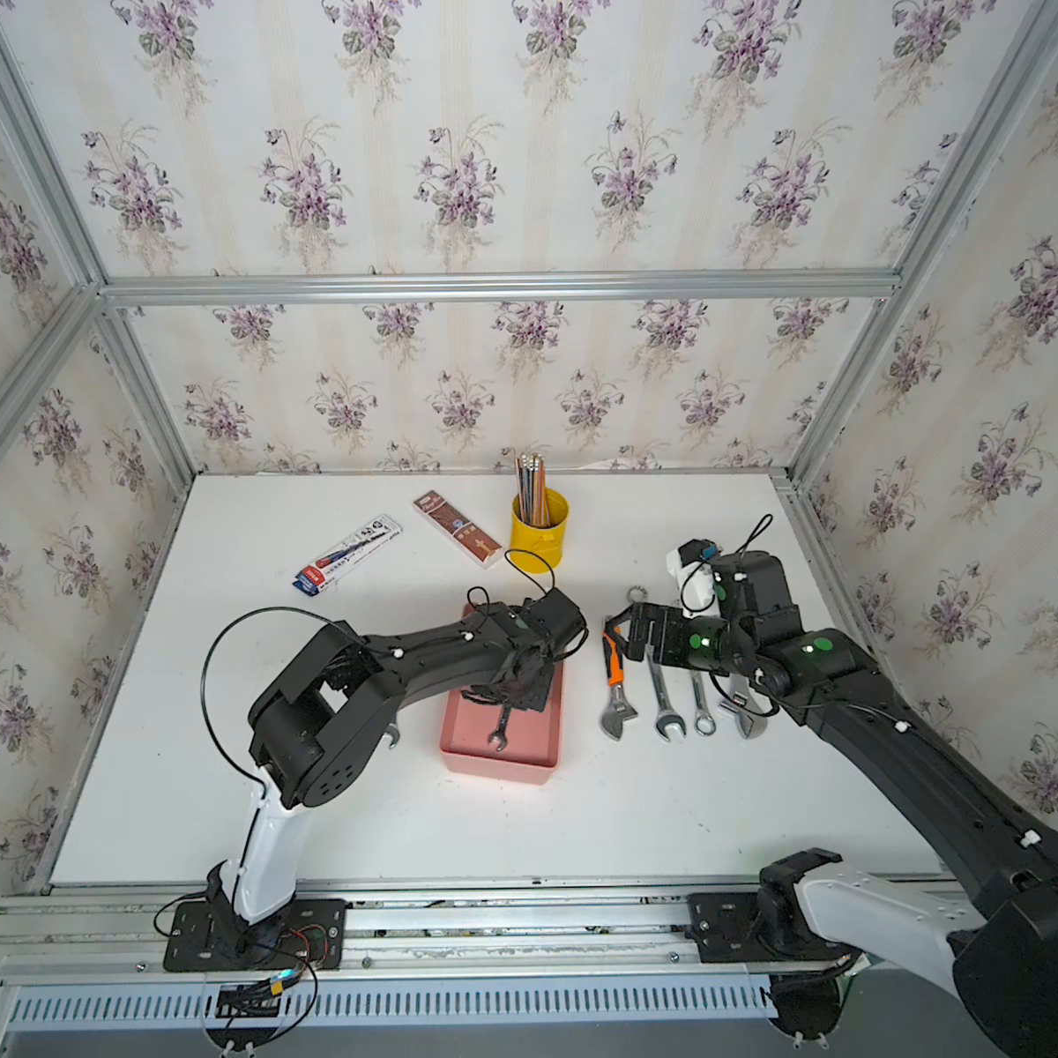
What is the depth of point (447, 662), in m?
0.59
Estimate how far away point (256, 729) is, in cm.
54.5
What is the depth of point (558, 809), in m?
0.84
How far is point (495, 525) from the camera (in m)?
1.16
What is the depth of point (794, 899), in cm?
64.6
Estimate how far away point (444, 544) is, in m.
1.13
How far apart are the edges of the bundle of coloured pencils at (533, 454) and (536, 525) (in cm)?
11.6
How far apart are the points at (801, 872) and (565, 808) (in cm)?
28.5
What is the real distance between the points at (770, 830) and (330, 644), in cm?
64.5
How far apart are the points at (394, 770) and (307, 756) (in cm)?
41.7
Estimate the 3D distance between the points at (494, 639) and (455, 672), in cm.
7.1
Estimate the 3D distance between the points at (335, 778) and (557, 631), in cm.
34.2
